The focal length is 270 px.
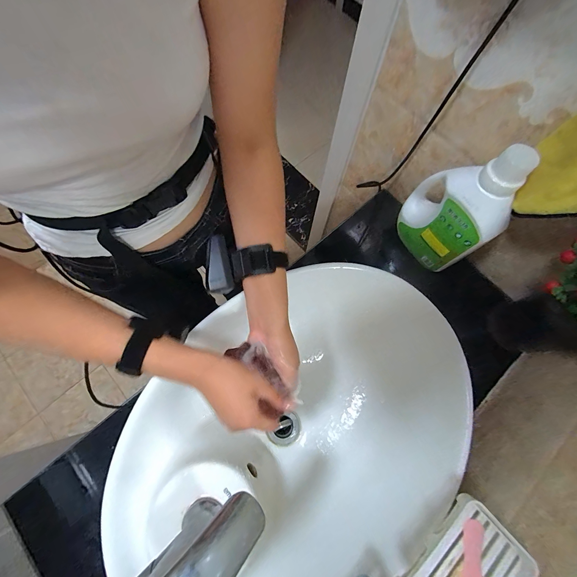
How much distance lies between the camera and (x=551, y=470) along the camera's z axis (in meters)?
0.35

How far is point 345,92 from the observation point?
1.976ft

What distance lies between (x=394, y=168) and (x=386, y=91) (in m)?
0.16

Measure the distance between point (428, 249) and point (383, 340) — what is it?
0.23 m

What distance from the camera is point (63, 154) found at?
0.637ft

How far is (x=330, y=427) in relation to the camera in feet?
1.64

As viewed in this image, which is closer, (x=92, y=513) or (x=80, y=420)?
(x=92, y=513)

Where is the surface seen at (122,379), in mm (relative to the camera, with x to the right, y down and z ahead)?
(-688, 377, 1135)

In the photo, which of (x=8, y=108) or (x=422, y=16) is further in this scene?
(x=422, y=16)

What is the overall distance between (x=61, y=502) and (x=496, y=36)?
982 mm

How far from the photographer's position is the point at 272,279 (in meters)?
0.33

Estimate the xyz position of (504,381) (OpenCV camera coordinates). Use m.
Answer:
(0.434, 0.187, 0.550)

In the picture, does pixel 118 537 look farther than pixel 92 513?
No

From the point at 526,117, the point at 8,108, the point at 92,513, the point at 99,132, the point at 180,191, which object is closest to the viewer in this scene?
the point at 8,108

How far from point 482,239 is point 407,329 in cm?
20.1

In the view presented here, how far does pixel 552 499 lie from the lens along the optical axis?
321 mm

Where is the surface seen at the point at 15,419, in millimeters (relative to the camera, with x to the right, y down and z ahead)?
(-1099, 528, 1103)

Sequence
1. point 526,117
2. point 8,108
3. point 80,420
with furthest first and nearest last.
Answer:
point 80,420 > point 526,117 > point 8,108

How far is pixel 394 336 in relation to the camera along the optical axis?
0.47 meters

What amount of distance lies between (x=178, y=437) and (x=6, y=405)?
1239mm

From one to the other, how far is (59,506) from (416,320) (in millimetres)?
687

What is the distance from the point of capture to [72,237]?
1.097ft

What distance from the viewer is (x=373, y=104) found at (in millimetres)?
572
